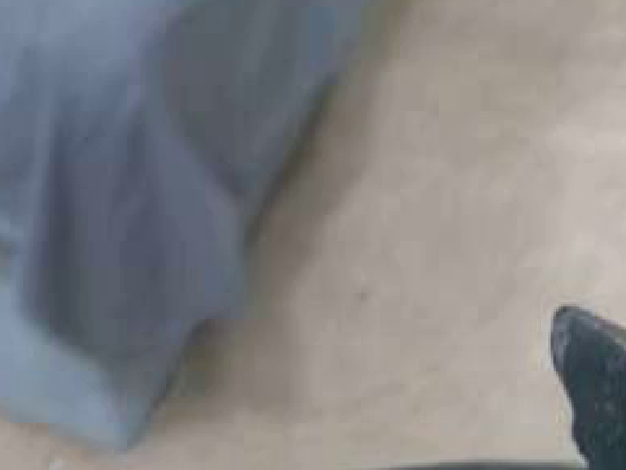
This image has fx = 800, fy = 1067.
> Camera distance of the spot at (x=234, y=114)? (in centimetres)
About 64.0 centimetres.
> Give the depth of the spot at (x=376, y=239) relative to the camera. (in centimetres)
About 81.7 centimetres.
> Give me the depth of the spot at (x=239, y=101). (in centimetres)
About 64.3 centimetres.
